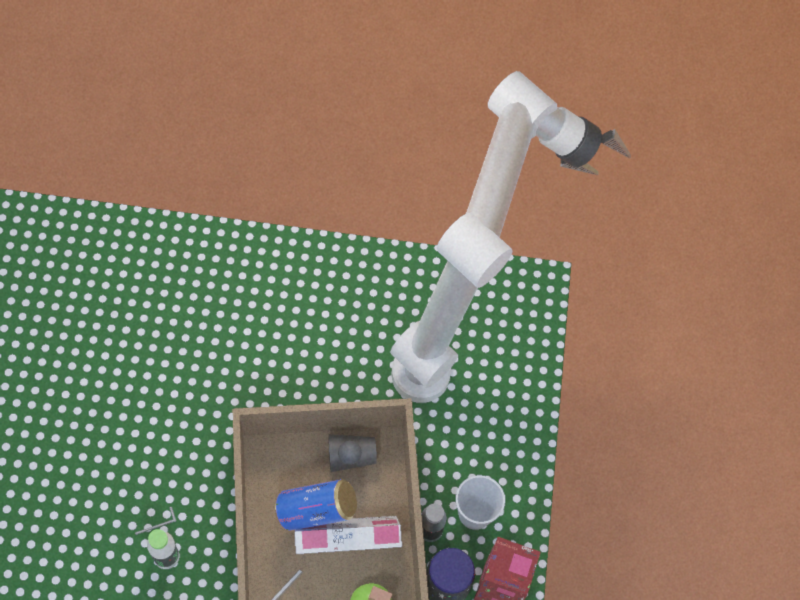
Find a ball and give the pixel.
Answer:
(349, 452)

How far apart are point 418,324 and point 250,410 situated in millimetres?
315

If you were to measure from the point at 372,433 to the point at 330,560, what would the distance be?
235mm

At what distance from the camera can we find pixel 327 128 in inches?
136.59

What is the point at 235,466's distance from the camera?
90.04 inches

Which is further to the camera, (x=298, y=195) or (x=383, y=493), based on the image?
(x=298, y=195)

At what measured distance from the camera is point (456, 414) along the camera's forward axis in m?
2.466

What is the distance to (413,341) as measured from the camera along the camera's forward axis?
2348mm

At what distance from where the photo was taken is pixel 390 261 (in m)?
2.576

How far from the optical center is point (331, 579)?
7.673 ft

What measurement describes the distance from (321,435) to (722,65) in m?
1.730

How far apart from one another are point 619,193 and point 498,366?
107.0 cm

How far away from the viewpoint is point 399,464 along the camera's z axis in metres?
2.422

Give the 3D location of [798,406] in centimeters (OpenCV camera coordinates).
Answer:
(92.6, 24.7, 323.7)

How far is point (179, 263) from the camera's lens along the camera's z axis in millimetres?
2555

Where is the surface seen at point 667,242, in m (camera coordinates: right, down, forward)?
(0.651, -0.140, 3.388)

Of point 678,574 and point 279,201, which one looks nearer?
point 678,574

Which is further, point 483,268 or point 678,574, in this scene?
point 678,574
